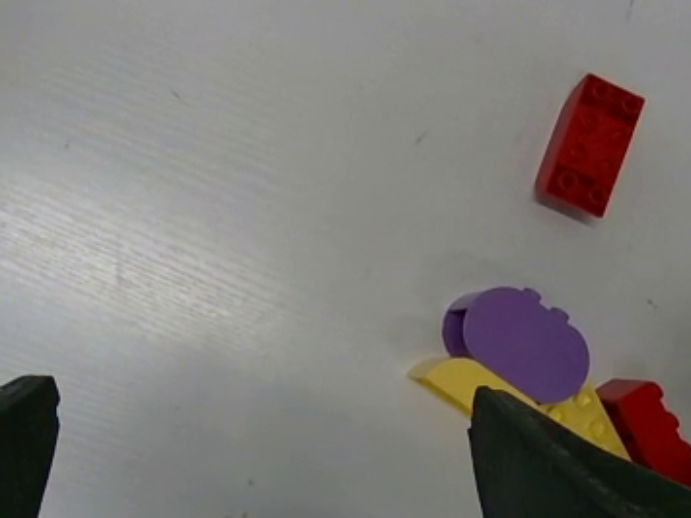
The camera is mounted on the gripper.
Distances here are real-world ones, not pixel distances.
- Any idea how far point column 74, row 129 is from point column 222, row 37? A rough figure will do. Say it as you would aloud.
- three inches
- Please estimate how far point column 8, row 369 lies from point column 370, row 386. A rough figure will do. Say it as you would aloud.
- seven inches
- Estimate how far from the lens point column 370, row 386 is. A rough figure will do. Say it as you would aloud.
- fourteen inches
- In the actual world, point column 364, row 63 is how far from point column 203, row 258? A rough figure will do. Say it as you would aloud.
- five inches
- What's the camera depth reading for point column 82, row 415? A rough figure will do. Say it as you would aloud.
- thirteen inches
